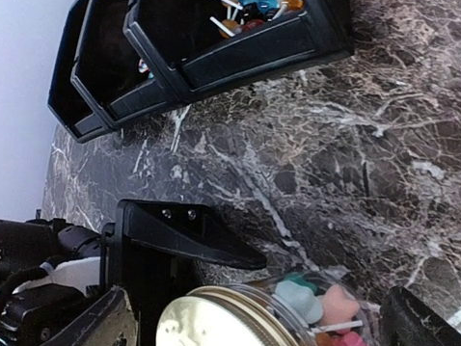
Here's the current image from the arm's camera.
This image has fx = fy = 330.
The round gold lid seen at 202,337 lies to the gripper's left.
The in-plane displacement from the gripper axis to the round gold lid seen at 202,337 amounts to 2.1 centimetres left and 2.8 centimetres down.
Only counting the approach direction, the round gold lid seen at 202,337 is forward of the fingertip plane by 0.5 centimetres.
